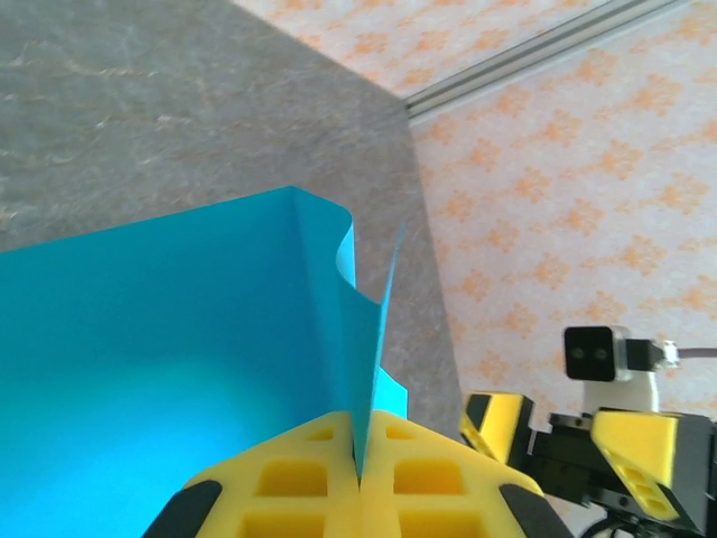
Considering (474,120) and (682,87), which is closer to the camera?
(682,87)

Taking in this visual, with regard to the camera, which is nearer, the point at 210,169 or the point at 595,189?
the point at 210,169

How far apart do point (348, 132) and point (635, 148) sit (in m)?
0.412

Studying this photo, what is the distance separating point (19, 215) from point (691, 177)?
0.741 metres

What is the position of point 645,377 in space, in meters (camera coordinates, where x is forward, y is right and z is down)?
(0.311, 0.208, 0.076)

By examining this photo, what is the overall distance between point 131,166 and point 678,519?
15.94 inches

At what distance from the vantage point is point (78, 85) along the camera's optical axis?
1.005 feet

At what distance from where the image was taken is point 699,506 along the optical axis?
8.87 inches

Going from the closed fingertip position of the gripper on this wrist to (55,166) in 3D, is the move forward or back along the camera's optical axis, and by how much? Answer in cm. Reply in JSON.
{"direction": "forward", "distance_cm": 19.0}

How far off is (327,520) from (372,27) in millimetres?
620

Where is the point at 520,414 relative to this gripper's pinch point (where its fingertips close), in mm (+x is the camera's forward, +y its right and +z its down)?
(247, 129, 77)

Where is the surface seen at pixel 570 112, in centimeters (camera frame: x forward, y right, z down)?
(67.3, 33.5, -24.2)

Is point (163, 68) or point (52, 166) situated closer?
point (52, 166)

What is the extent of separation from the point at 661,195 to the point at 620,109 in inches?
5.47

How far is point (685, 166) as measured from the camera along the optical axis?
0.593 m

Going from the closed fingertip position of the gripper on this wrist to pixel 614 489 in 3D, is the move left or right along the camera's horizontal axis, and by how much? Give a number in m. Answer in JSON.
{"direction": "right", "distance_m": 0.172}

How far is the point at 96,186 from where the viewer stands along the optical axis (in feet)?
0.997

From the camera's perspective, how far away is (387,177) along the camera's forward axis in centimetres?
64.8

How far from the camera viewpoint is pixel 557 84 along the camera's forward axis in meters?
0.682

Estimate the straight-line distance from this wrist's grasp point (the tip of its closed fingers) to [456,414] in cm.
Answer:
64.2

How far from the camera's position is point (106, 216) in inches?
11.99

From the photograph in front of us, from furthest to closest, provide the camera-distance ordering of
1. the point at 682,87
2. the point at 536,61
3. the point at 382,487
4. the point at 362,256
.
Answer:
1. the point at 536,61
2. the point at 682,87
3. the point at 362,256
4. the point at 382,487

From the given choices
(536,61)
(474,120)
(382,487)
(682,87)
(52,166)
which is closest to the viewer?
(382,487)

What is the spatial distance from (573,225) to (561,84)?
0.722ft

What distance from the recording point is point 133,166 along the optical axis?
32.8 centimetres

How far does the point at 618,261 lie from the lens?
641 mm

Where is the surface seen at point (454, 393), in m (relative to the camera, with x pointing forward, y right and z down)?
(0.692, 0.159, 0.195)
